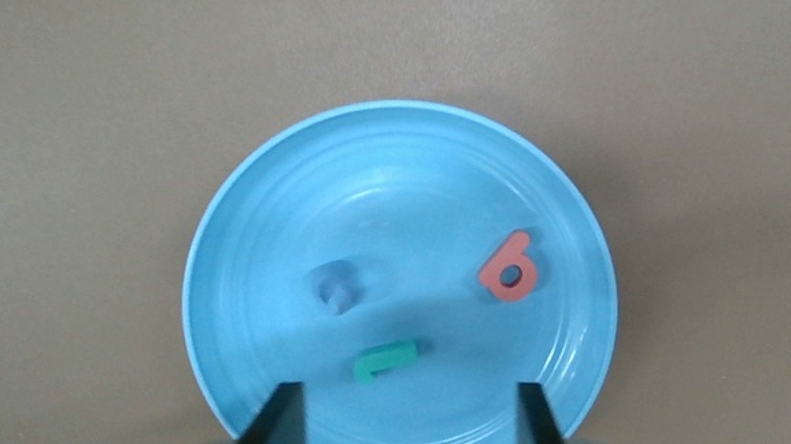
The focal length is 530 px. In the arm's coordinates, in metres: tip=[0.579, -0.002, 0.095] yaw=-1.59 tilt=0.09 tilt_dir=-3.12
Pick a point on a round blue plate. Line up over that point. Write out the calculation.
Round blue plate: at (413, 151)
Spot straight below the gripper: (421, 295)
Gap right in the picture ~ -0.001 m
Gap up in the picture ~ 0.070 m
Picture right, in the arm's axes = (cos(yaw), sin(yaw)) = (cos(-1.59), sin(-1.59)) = (-0.019, -1.000)
Picture up, in the arm's axes = (-sin(yaw), cos(yaw)) = (1.000, -0.019)
Move = gap right * picture right + gap up * picture up = -0.001 * (-0.019, -1.000) + 0.070 * (1.000, -0.019) = (0.070, 0.000) m
Target = tip + move = (0.579, -0.002) + (0.070, 0.000) = (0.649, -0.002) m
Distance to move = sqrt(0.070**2 + 0.000**2) = 0.070 m
Lined up to begin with (within 0.02 m)? 0.070 >= 0.02, so no
